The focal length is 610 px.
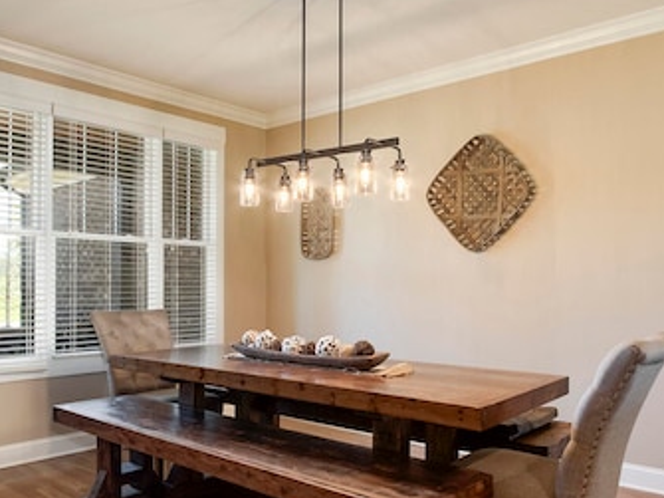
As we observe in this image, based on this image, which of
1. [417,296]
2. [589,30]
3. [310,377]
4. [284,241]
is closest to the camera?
[310,377]

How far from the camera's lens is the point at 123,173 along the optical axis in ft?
14.6

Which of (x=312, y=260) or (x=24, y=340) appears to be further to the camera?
(x=312, y=260)

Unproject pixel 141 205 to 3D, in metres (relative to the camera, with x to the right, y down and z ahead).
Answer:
(-1.44, -0.32, 4.53)

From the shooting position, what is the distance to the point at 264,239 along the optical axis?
17.8 ft

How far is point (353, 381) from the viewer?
2.39 metres

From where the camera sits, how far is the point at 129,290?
444cm

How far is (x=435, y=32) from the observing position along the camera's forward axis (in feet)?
12.3

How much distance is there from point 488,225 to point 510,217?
150 millimetres

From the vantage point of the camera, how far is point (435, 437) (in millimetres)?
2332

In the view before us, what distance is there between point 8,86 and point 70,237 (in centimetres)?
102

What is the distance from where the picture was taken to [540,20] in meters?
3.60

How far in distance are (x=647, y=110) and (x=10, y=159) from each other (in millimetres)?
3822

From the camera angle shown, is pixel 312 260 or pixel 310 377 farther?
pixel 312 260

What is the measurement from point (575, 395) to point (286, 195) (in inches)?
85.2

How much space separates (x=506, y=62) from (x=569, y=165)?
80 centimetres

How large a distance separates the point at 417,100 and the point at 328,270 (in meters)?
1.47

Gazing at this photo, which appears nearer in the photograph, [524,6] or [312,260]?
[524,6]

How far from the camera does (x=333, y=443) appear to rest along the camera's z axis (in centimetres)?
256

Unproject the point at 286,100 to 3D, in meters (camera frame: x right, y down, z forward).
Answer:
(-0.39, -1.21, 5.05)

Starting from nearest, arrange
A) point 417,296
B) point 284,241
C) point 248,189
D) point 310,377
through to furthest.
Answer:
point 310,377
point 248,189
point 417,296
point 284,241

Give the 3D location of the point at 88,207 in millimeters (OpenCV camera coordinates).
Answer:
(-1717, -289, 4199)

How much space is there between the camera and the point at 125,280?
4.42 metres
